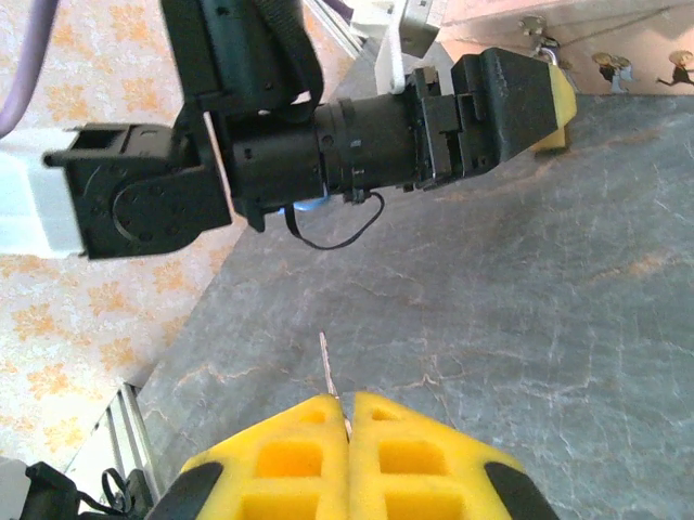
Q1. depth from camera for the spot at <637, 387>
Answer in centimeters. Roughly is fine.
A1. Somewhere near 21cm.

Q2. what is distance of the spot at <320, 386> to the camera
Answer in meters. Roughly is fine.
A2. It's about 0.37m away.

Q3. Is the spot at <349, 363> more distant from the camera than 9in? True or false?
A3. true

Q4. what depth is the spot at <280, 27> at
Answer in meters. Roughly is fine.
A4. Somewhere near 0.19m.

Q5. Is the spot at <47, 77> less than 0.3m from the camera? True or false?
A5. false

